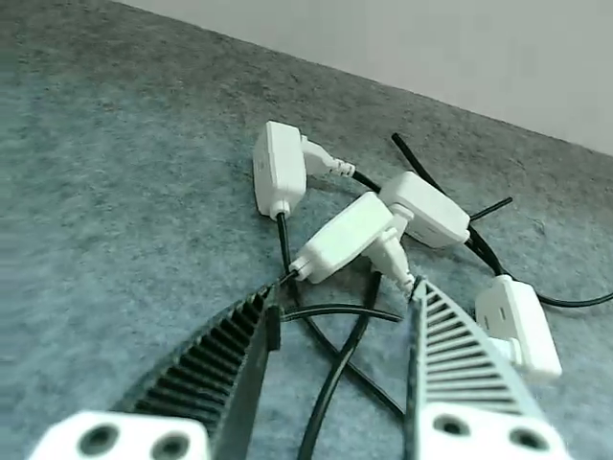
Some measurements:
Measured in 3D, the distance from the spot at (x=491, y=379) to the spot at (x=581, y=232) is 13.0 inches.
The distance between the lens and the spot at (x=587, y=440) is 8.8 inches.
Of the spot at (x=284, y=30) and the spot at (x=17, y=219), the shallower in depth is the spot at (x=17, y=219).
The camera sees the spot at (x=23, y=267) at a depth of 8.2 inches.
